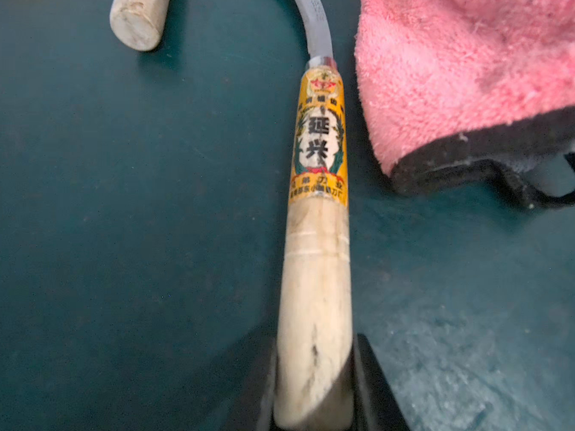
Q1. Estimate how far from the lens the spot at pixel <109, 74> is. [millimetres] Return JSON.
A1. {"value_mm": 149}

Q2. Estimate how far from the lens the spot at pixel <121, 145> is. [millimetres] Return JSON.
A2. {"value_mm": 133}

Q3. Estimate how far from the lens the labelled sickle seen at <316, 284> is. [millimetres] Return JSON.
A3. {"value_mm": 79}

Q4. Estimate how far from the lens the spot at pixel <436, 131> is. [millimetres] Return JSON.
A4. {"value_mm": 85}

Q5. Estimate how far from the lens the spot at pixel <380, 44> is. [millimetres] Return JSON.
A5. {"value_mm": 102}

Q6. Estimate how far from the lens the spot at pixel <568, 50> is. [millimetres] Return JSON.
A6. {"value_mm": 65}

